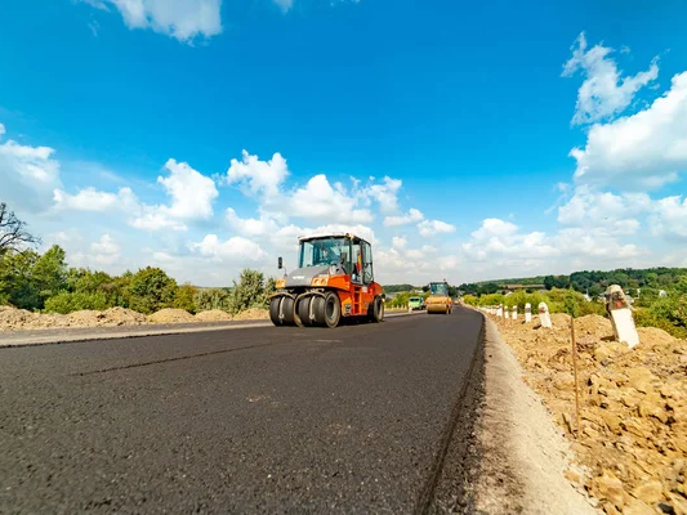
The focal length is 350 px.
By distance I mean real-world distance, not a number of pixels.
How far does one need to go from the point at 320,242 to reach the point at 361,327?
3357mm

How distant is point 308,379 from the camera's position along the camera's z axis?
3503 mm

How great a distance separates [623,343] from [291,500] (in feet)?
18.0

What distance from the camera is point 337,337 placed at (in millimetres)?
7671

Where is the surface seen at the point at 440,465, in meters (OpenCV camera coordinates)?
(0.47, 1.00, 1.66)

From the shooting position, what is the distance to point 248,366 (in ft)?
13.4

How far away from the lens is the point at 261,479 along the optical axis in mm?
1487

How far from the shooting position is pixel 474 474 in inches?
64.1

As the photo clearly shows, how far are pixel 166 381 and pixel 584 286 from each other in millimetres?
52051

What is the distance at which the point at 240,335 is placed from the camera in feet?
25.9

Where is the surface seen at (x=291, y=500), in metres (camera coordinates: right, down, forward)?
(-0.20, 0.93, 1.33)

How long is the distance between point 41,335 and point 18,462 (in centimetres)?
822

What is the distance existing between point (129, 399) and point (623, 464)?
3282 millimetres

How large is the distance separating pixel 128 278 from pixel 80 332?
2791 inches

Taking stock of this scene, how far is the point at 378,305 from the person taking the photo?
15.4 meters

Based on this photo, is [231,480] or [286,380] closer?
[231,480]

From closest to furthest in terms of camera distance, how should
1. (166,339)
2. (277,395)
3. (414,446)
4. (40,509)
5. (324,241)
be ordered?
(40,509)
(414,446)
(277,395)
(166,339)
(324,241)

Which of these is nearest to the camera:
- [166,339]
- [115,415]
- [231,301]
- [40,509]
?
[40,509]

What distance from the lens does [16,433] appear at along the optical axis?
1971 mm

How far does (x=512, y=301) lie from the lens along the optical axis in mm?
33957

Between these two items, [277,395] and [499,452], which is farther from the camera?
[277,395]

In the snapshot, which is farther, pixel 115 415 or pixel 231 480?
pixel 115 415

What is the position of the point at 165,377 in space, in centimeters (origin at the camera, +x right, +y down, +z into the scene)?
(-175, 120, 346)
